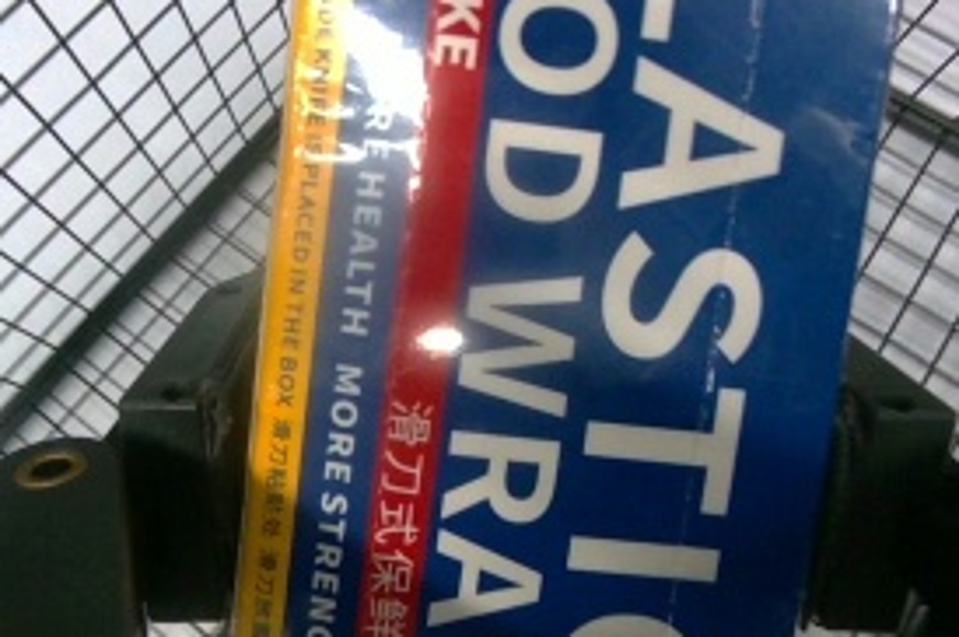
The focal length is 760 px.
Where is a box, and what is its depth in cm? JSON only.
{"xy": [593, 43], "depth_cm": 5.3}
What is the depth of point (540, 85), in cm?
5.4
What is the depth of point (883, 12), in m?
0.05
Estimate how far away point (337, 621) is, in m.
0.06
